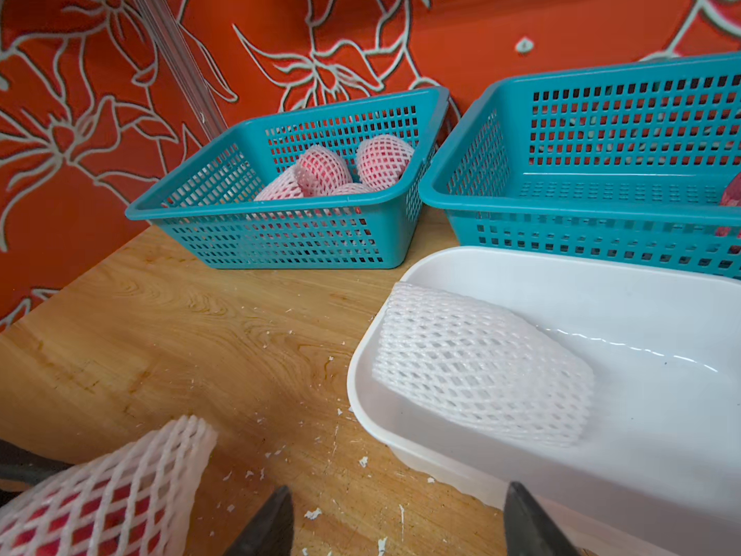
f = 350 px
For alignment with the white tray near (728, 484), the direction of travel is right.
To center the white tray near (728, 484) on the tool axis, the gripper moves 0.183 metres to the right and 0.084 metres down.
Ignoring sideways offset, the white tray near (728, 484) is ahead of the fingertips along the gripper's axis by 0.072 metres.
